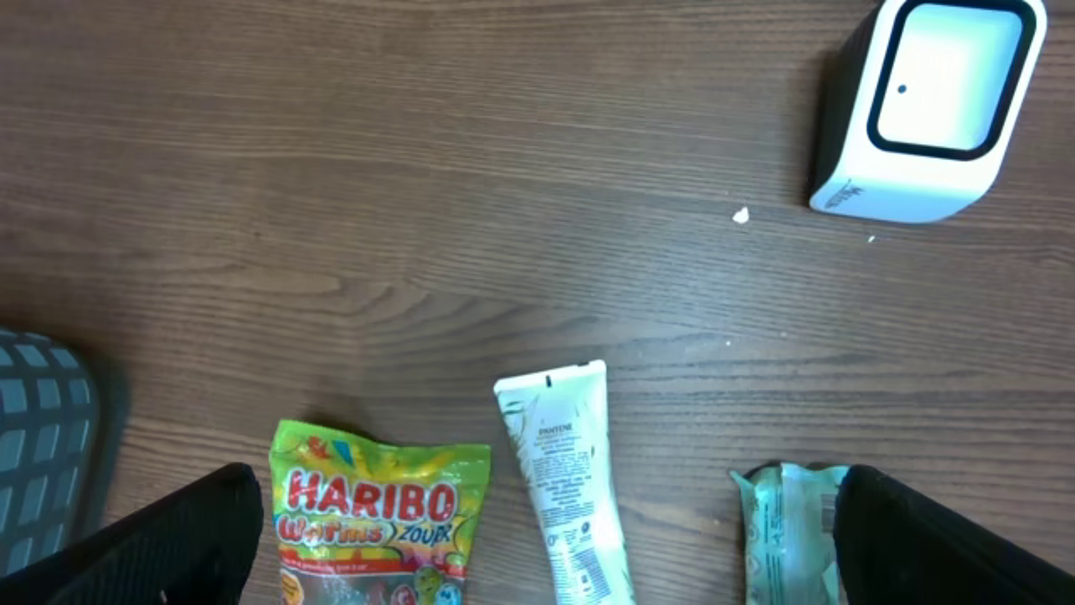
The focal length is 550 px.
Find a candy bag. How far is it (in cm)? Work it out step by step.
Pixel: (375, 503)
Opposite edges: (274, 512), (479, 512)
Size in pixels = 479 - 274 = 205 px
Real size ≈ 12.9 cm
Distance from the camera = focal length · real size / size in pixels = 550 · 12.9 / 205 = 34.6 cm
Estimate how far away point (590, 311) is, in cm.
38.4
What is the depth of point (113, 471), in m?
0.40
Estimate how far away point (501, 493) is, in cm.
37.8
